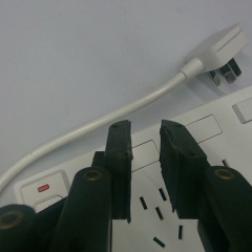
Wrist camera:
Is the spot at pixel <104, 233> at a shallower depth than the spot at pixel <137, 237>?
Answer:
yep
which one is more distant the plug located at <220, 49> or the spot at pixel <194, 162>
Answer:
the plug located at <220, 49>
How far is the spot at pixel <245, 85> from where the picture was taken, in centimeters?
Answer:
about 18.3cm
